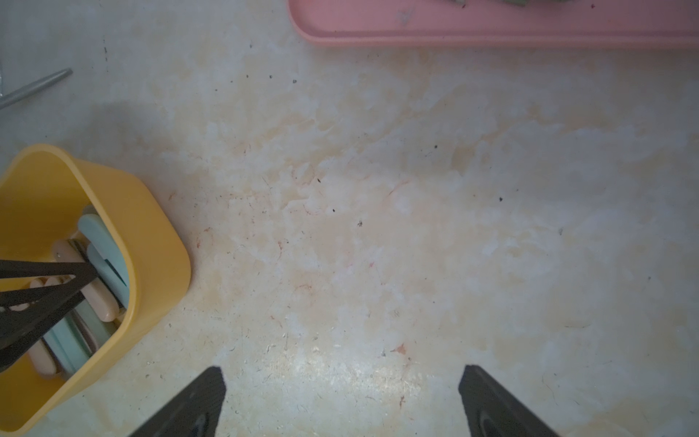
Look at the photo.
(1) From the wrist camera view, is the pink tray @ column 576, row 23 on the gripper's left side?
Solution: no
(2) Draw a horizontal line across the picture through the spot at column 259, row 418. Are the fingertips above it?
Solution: yes
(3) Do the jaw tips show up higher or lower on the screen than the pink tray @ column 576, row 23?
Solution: lower
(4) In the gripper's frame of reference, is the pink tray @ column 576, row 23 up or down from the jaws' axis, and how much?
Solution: up: 130mm
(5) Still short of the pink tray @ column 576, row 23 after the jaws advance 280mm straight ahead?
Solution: no
